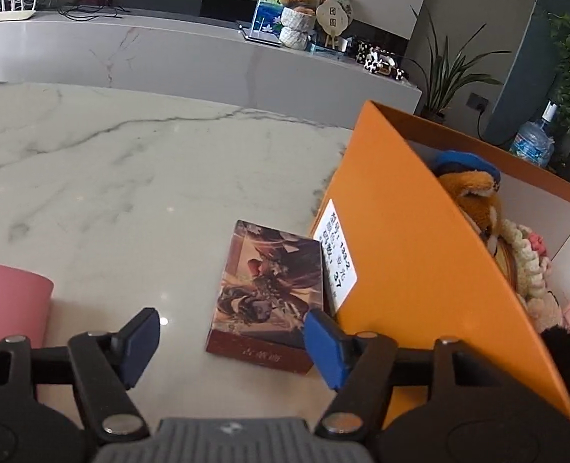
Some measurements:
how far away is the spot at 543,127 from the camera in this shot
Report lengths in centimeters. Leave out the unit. 182.6
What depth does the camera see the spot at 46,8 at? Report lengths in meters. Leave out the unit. 1.137
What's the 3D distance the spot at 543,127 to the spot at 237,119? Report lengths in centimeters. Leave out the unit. 222.7
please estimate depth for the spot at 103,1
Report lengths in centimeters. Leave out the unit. 126.4
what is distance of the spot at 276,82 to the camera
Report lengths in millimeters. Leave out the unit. 1417
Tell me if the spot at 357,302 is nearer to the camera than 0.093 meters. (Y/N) N
